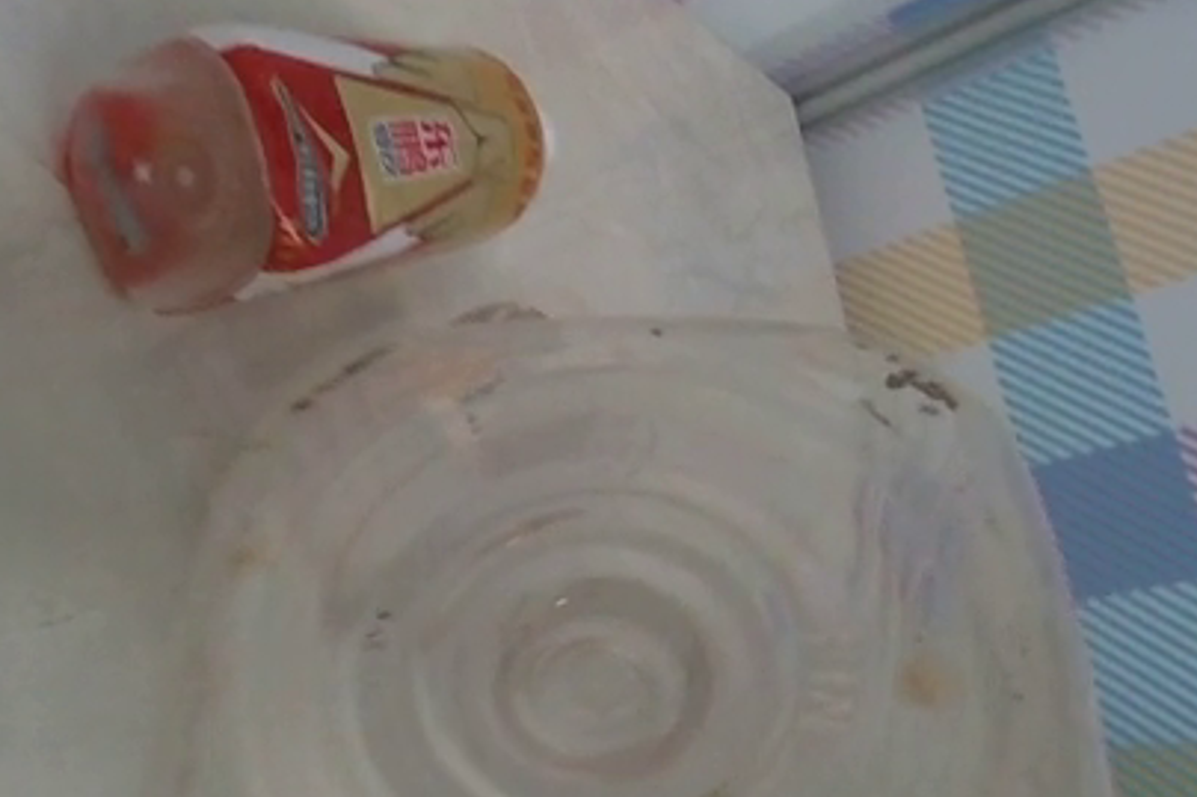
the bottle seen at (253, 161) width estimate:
0.06 meters
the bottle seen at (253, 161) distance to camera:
0.27 meters
